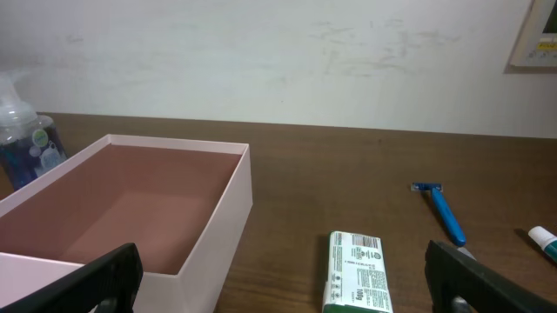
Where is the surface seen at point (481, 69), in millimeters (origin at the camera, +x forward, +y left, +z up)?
(534, -393, 165)

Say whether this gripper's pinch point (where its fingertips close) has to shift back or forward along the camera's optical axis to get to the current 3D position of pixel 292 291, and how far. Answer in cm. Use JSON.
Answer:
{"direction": "forward", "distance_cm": 17.9}

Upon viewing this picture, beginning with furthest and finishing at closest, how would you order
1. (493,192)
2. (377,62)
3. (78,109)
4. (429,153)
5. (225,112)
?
(78,109), (225,112), (377,62), (429,153), (493,192)

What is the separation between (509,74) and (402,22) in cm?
23.0

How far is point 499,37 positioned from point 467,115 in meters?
0.149

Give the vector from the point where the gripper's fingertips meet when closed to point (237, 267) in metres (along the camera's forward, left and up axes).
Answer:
(0.204, 0.041, -0.084)

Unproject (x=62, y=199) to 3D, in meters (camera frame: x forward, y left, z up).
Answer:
(0.307, 0.235, -0.048)

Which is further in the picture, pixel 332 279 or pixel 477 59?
pixel 477 59

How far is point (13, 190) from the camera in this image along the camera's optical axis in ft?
1.370

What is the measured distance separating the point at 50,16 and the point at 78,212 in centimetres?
50.9

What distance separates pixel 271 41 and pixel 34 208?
0.462m

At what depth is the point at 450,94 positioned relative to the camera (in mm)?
564

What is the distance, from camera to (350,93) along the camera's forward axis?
592mm

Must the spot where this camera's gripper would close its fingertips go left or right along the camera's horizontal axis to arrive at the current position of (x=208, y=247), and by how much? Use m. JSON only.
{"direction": "left", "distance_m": 0.055}

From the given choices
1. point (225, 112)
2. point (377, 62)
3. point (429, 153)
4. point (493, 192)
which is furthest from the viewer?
point (225, 112)

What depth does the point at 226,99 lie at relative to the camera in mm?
631

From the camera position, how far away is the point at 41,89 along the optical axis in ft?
2.234

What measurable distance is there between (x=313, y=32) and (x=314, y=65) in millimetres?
63

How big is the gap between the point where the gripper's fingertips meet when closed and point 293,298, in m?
0.201

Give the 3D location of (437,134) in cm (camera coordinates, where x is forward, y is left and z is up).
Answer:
(59.3, -34.1, 4.5)

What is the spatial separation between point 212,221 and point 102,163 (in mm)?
212

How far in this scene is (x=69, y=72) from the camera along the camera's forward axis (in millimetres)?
648

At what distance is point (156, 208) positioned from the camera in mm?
383

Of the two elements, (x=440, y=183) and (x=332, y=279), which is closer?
(x=332, y=279)

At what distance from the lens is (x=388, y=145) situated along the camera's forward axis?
54.6cm

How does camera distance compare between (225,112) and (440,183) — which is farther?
(225,112)

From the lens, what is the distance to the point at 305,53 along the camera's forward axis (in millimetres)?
566
